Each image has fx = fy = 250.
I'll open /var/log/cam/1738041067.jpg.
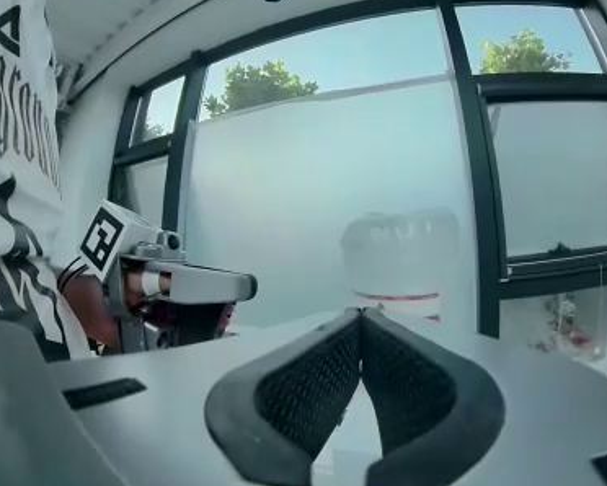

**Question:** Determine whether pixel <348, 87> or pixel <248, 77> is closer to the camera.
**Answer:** Going with pixel <348, 87>.

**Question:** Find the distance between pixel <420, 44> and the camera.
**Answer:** It's about 888 millimeters away.

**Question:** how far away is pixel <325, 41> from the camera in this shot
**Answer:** Roughly 1115 millimeters.

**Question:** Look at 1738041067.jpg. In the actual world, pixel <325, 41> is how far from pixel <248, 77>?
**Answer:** Roughly 542 millimeters in a straight line.

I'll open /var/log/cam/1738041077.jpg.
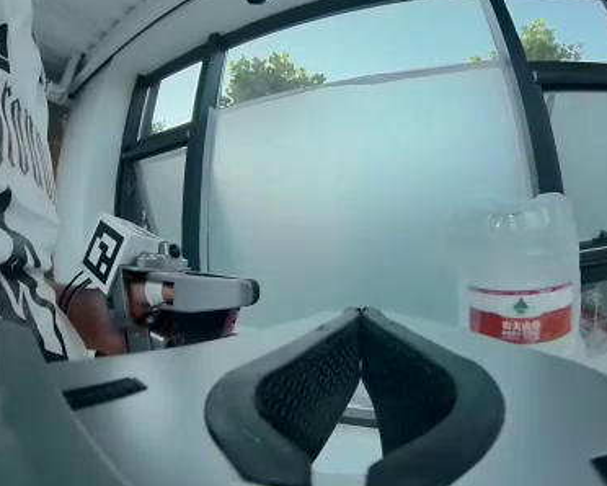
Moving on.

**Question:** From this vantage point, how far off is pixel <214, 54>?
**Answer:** It's roughly 1327 millimeters from the lens.

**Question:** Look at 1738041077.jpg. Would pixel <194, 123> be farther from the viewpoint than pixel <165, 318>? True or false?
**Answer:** true

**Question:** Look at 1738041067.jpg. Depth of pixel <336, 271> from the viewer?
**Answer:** Approximately 1134 millimeters.

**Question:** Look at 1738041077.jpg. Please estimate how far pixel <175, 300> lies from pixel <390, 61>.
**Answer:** My estimate is 1242 millimeters.

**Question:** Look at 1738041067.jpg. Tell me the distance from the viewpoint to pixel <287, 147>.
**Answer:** Close to 1218 millimeters.

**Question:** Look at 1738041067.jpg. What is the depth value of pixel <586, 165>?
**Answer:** Looks like 619 millimeters.

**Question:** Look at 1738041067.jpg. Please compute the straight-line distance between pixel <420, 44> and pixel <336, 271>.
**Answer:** Approximately 1223 millimeters.

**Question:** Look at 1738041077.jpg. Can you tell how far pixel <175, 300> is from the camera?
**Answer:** 241 millimeters from the camera.

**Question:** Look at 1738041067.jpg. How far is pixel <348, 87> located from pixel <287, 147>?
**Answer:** Around 444 millimeters, point to point.

